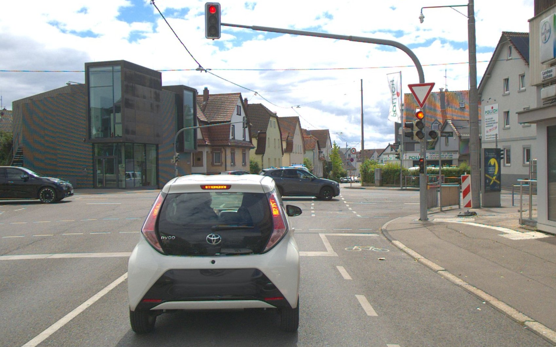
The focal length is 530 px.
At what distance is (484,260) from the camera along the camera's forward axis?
344 inches

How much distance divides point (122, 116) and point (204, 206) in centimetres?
3847

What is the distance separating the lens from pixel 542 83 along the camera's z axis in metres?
11.3

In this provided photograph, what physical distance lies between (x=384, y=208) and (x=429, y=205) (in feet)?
12.1

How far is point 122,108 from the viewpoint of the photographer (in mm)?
42082

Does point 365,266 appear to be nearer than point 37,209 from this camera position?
Yes

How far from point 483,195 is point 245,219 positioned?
21.3 metres

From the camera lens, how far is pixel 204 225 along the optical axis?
4.86 meters

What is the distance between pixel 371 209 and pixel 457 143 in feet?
119

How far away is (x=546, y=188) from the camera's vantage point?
11334 mm

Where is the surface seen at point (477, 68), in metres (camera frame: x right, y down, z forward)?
(8.79, -4.43, 23.03)

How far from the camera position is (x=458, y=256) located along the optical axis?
9246 millimetres

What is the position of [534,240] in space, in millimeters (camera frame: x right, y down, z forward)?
(5133, 1285, 10449)

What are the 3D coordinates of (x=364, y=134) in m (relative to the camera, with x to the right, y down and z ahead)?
(9.42, -4.09, 57.57)

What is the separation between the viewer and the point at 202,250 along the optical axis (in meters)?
4.81

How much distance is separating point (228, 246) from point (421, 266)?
501 cm

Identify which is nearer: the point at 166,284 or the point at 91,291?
the point at 166,284

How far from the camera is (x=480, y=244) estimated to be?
10.4m

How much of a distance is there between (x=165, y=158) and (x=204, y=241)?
45285 millimetres

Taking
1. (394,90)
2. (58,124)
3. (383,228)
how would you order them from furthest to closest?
(394,90) → (58,124) → (383,228)

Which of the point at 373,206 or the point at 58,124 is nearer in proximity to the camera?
the point at 373,206

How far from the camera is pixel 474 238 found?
11203 mm

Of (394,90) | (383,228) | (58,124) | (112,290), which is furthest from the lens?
(394,90)
